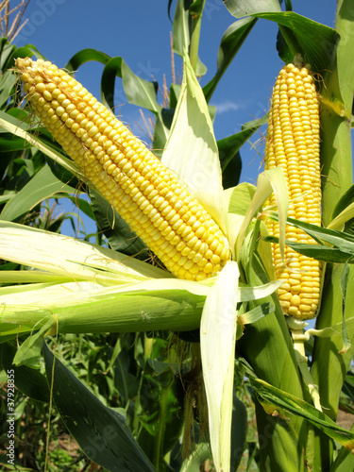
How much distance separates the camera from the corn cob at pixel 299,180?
46.1 cm.
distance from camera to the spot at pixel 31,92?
Maybe 43.0 cm.
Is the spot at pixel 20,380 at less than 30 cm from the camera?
No.
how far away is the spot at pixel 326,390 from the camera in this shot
It's about 45.1 cm away.
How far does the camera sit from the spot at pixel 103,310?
Around 39.0 cm.
